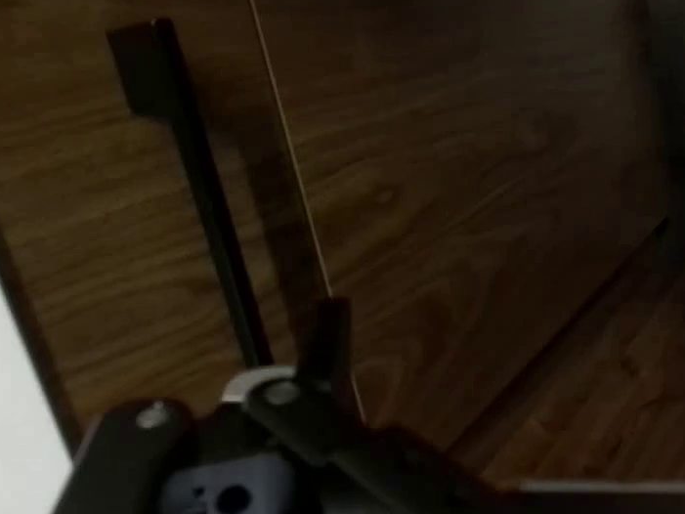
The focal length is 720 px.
The spot at pixel x=316, y=188 lies at roughly 392 mm from the camera.
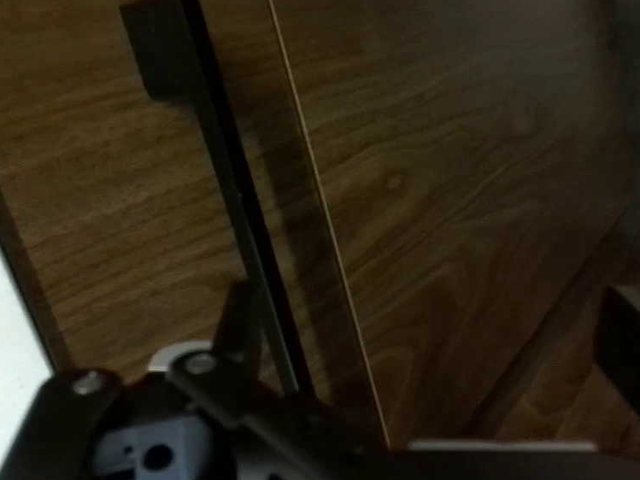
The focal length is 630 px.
The black bar handle at x=233, y=184 lies at roughly 231 mm from the camera.
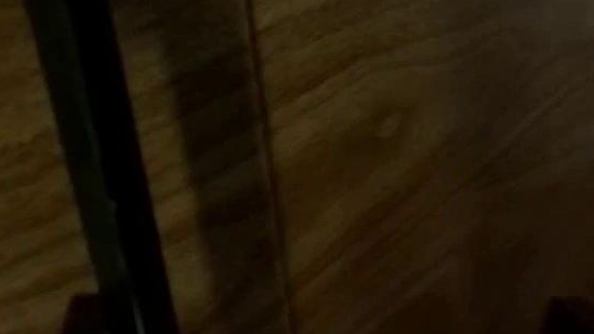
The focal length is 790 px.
The black bar handle at x=93, y=116 lies at roughly 123 mm from the camera.
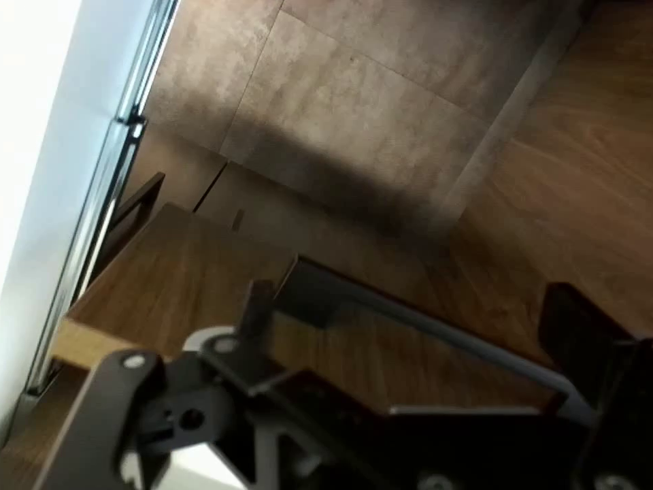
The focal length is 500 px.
The grey frame handle at x=461, y=336 lies at roughly 289 mm from the camera.
